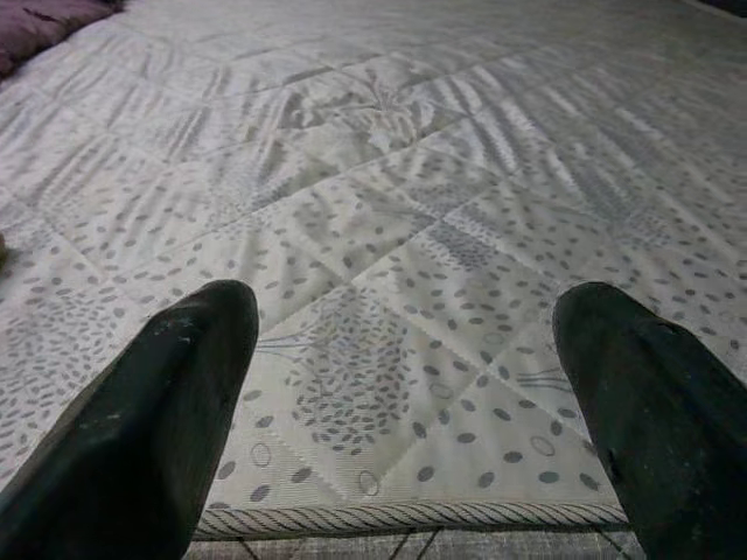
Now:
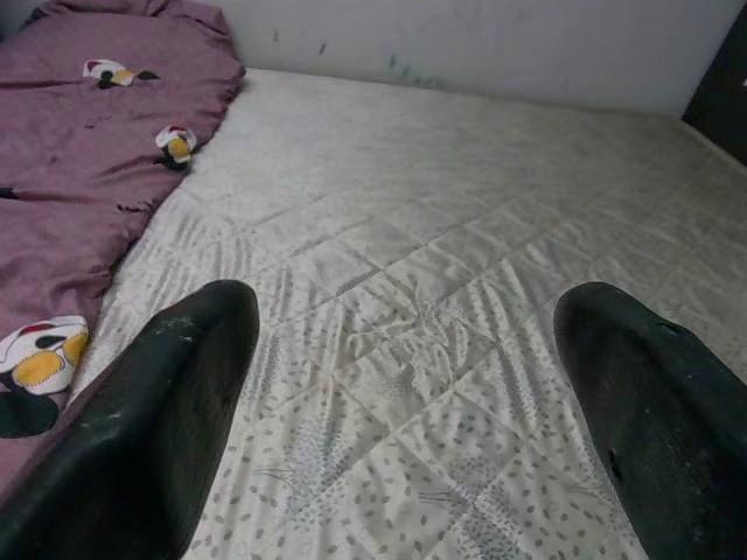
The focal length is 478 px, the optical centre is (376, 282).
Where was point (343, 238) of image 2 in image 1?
[293, 48]
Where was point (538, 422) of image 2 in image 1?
[518, 166]
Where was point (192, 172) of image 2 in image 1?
[123, 10]
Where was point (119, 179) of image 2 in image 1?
out of view
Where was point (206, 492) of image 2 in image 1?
on the gripper
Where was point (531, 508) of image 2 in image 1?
[512, 223]
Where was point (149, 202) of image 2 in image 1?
[67, 18]
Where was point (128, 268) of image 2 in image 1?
[38, 64]
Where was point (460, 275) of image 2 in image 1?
[425, 72]
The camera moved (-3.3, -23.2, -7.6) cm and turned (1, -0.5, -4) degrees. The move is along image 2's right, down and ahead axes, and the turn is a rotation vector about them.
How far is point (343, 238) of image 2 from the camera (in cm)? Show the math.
Same point in image 1: (293, 48)
Lens distortion: small
With the camera's turn undone = (293, 48) rotated by (-1, 0.5, 4) degrees = (314, 54)
Shift in y = 54 - 238 = -184 px
Pixels from centre = 54 - 282 = -228 px
Depth = (focal length * move down - pixels from centre * move ahead) / shift = (478 * (-23.2) - (-228) * (-7.6)) / (-184) = (-11089.6 - 1732.8) / (-184) = -12822.4 / (-184) = 69.7 cm
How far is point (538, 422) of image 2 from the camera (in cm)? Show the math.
Same point in image 1: (518, 166)
Lens distortion: small
With the camera's turn undone = (518, 166) rotated by (-1, 0.5, 4) degrees = (529, 185)
Shift in y = 185 - 422 = -237 px
Pixels from centre = 185 - 282 = -97 px
Depth = (focal length * move down - pixels from centre * move ahead) / shift = (478 * (-23.2) - (-97) * (-7.6)) / (-237) = (-11089.6 - 737.2) / (-237) = -11826.8 / (-237) = 49.9 cm
